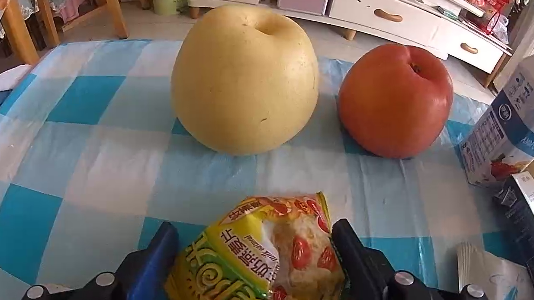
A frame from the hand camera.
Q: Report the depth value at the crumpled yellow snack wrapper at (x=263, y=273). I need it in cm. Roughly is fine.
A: 9 cm
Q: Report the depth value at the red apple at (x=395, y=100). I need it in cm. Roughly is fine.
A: 13 cm
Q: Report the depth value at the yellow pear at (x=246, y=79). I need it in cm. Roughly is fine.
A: 11 cm
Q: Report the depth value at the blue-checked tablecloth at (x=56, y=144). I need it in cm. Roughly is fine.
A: 15 cm
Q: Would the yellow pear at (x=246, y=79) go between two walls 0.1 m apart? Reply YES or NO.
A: YES
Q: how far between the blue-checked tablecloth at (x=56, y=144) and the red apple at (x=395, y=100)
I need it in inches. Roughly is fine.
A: 9 in
